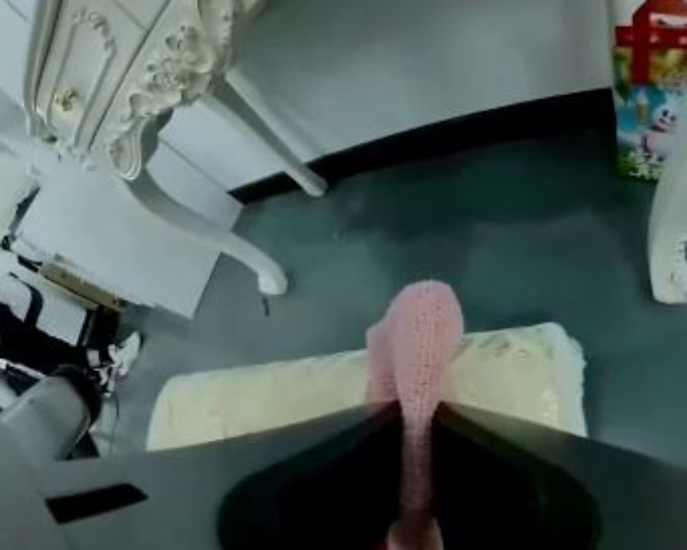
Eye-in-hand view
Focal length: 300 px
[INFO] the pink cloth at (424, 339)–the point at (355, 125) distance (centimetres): 83
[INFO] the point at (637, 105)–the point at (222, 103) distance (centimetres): 93
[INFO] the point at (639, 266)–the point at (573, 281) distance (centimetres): 12
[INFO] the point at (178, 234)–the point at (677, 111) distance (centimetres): 102
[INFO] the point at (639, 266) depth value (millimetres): 354
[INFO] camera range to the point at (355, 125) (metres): 0.81
